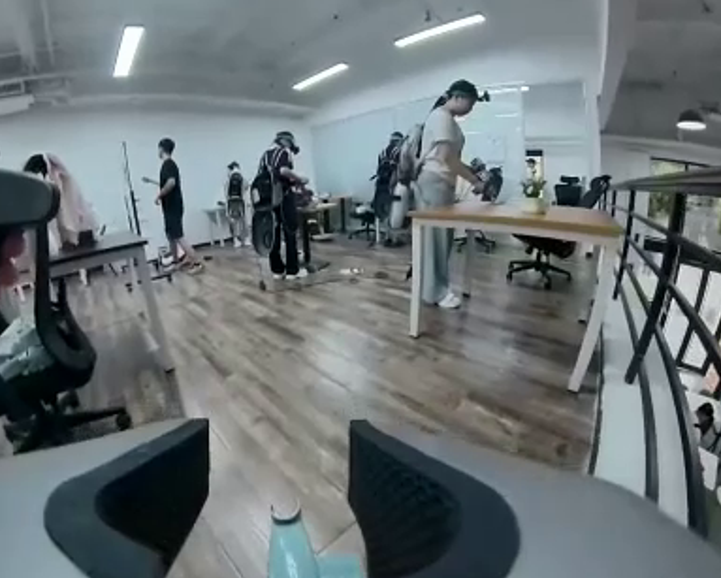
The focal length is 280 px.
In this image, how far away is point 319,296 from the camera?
8.129 feet

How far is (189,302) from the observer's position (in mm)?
2321

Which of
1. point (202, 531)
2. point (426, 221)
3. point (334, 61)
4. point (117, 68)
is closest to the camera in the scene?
point (202, 531)

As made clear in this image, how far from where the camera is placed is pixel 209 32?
120.80 inches

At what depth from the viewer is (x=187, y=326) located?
73.35 inches

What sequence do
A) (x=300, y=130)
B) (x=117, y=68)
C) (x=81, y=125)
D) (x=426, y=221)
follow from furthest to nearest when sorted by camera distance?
(x=300, y=130) → (x=81, y=125) → (x=117, y=68) → (x=426, y=221)

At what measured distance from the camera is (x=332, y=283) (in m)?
2.81

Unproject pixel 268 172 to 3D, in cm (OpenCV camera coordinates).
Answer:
(-83.1, -111.5, 245.6)

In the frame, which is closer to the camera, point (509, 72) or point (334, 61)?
point (509, 72)

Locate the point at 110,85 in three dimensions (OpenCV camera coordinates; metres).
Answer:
(-3.669, -3.280, 2.692)

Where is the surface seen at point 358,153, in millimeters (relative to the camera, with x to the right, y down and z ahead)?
(49, -2671, 5380)

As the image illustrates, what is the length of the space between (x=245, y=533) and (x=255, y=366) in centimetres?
92.6

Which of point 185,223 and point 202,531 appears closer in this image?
point 202,531

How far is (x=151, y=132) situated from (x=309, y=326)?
184.04 inches

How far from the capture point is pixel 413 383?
54.95 inches

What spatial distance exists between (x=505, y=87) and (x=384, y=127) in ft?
7.04

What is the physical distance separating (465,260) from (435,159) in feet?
2.90

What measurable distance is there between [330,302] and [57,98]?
4943 mm

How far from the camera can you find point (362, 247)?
4.36 m

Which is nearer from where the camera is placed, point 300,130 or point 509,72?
point 509,72

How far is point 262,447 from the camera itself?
96.5 centimetres

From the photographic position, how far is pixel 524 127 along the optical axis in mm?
3715

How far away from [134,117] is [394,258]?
4.86 meters
